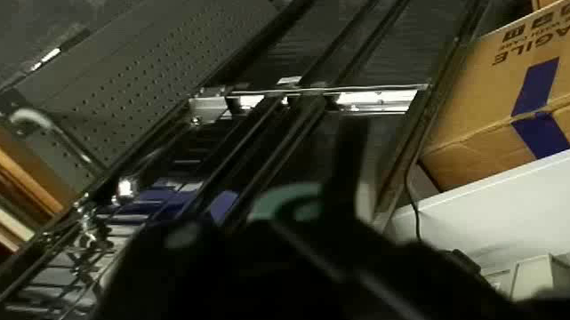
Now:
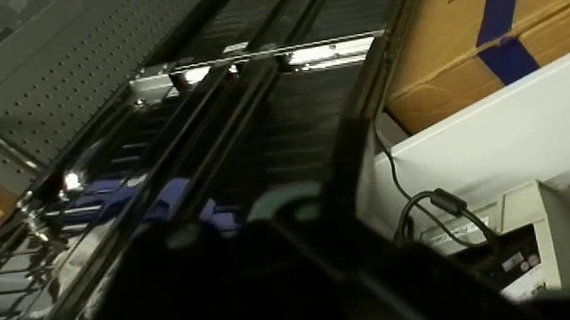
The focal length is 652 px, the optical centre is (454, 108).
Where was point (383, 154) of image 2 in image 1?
[410, 206]
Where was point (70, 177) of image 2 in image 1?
[124, 184]
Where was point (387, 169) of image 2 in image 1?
[411, 222]
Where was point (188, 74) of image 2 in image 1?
[242, 99]
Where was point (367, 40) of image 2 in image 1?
[411, 92]
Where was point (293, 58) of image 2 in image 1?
[340, 98]
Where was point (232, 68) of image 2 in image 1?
[284, 100]
